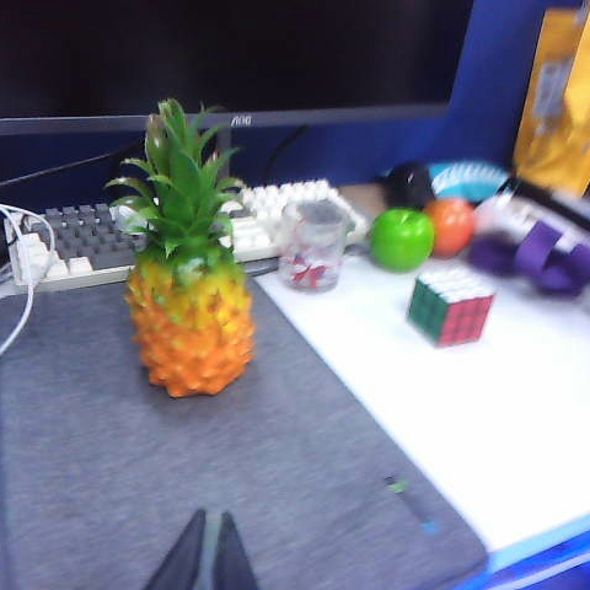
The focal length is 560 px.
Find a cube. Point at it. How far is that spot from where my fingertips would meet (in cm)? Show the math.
Where the fingertips would meet: at (212, 520), depth ≈ 9.5 cm
Cube: at (451, 301), depth ≈ 54.6 cm
Ahead = object depth - fingertip depth = 54.6 - 9.5 = 45.1 cm
Right of the fingertips ≈ 18.9 cm
Down from the fingertips ≈ -3.3 cm
Total distance = √(ahead² + right² + down²) = √(45.1² + 18.9² + (-3.3)²) = 49.0 cm
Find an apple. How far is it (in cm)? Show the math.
Pixel: (402, 232)
Opposite edges: (402, 208), (402, 271)
Size in pixels = 271 - 208 = 63 px
True size ≈ 7.9 cm
Depth = focal length × true size / size in pixels = 560 × 7.9 / 63 = 70.2 cm
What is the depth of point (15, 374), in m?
0.453
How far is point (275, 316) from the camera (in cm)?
56.3
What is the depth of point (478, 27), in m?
0.850
